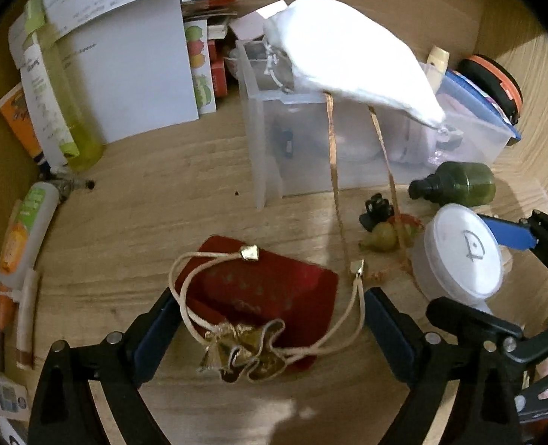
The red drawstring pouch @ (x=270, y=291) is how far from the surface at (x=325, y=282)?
0.029 m

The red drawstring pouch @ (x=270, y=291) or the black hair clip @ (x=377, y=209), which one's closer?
the red drawstring pouch

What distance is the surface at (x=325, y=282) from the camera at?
0.114 m

